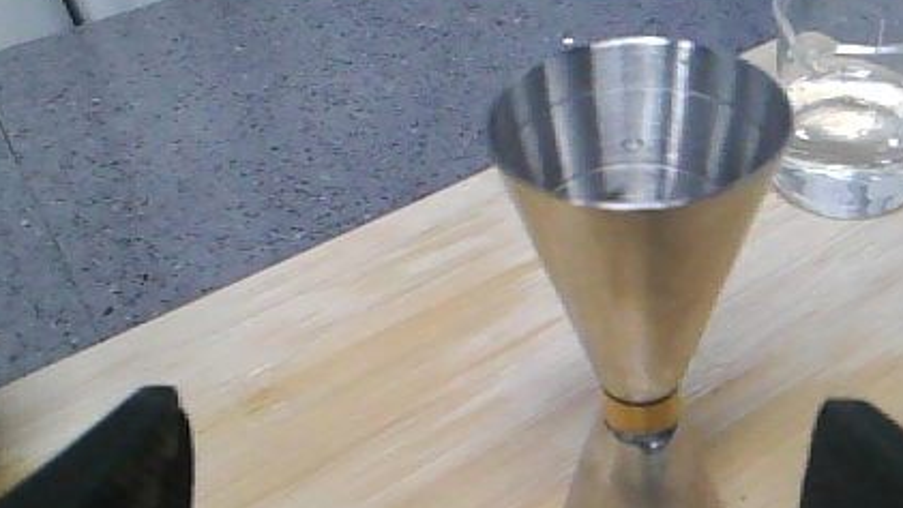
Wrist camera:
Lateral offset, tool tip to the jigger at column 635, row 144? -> Right: 23 millimeters.
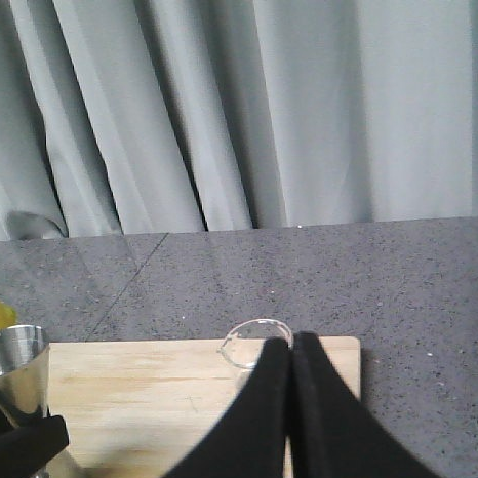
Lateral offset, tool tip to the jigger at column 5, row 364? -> Left: 163 millimeters.
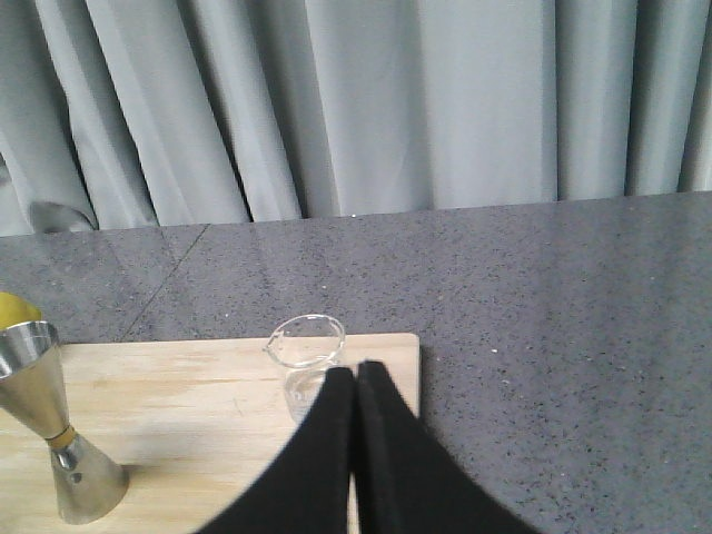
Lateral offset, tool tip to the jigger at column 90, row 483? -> Left: 154 millimeters.
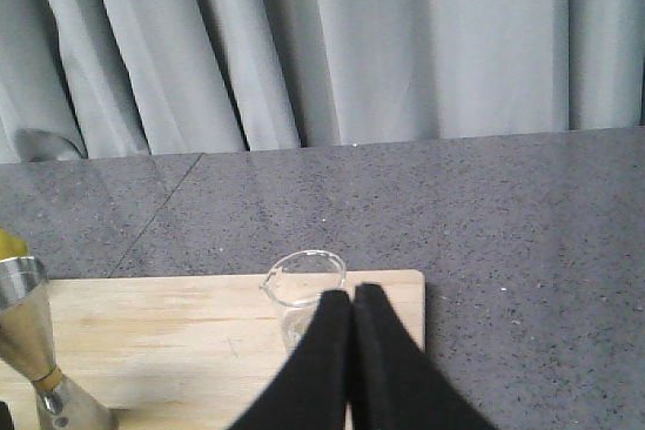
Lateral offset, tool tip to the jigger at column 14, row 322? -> Left: 160 millimeters.
